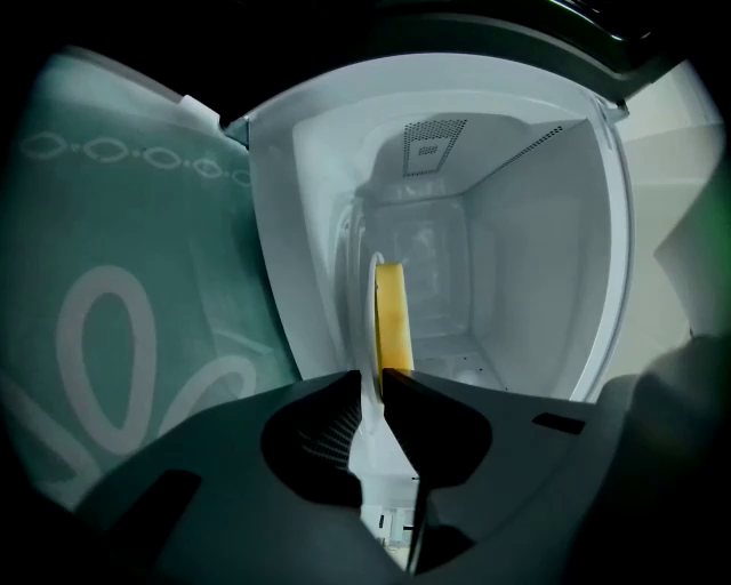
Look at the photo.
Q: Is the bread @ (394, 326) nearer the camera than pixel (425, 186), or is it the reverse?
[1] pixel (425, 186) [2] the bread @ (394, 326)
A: 2
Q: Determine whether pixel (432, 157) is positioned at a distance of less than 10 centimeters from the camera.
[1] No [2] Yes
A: 1
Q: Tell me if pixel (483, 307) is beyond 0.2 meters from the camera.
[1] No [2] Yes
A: 2
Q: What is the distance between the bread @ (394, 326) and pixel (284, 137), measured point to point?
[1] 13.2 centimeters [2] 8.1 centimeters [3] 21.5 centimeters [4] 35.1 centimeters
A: 1
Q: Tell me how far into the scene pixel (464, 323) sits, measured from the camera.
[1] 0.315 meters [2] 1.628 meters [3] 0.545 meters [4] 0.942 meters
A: 1
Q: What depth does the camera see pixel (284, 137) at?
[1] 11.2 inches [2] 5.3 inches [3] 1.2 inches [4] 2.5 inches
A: 4
